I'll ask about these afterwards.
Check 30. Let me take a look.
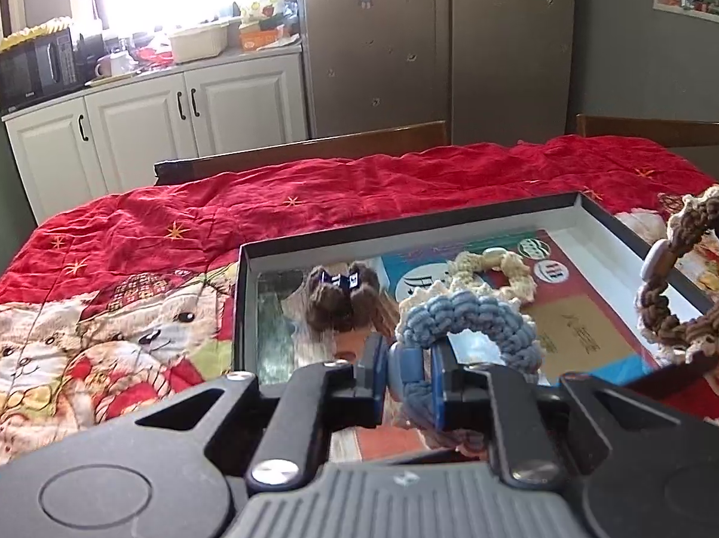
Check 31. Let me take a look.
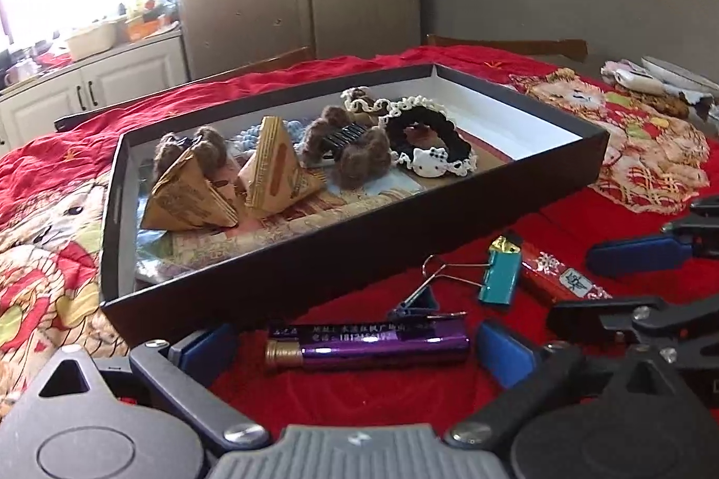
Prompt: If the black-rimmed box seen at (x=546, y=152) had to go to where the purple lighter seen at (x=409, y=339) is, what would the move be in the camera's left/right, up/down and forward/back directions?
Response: 8.8 cm to the left / 8.6 cm down / 5.8 cm back

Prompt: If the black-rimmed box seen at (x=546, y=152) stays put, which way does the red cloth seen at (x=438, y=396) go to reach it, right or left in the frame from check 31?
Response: right

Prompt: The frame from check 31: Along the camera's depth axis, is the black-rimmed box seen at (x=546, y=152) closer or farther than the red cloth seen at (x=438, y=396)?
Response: farther

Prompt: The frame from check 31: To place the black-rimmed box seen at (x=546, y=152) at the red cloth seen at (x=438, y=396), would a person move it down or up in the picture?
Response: down

